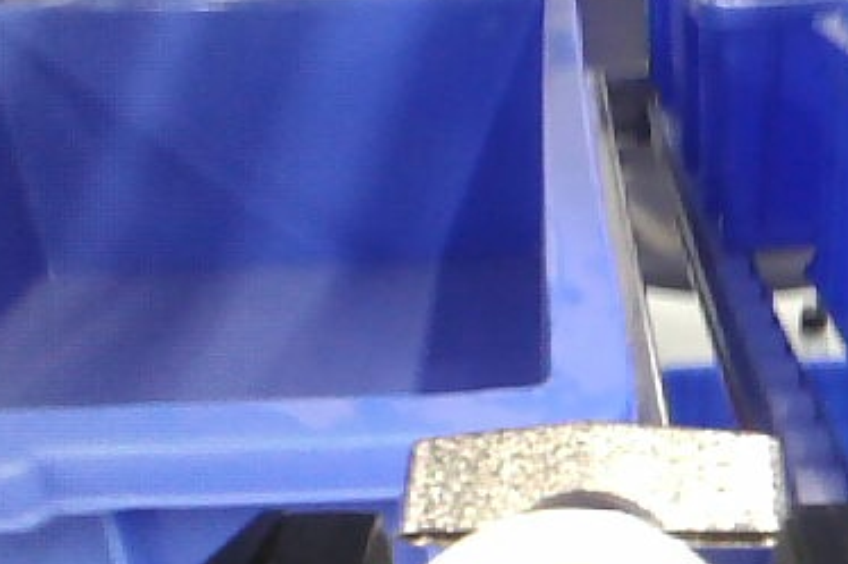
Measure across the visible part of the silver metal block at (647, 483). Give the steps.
Real size ≈ 3.6 cm
Opposite edges: (406, 483), (783, 483)
Apparent size = 783 − 406 = 377 px
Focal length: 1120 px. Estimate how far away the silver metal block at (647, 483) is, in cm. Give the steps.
Depth = focal length × real size / apparent size = 1120 × 3.6 / 377 = 10.7 cm
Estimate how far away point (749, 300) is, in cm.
63.3
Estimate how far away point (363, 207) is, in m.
0.677
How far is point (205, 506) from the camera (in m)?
0.223
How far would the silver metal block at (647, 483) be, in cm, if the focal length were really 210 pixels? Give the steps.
Depth = focal length × real size / apparent size = 210 × 3.6 / 377 = 2.0 cm
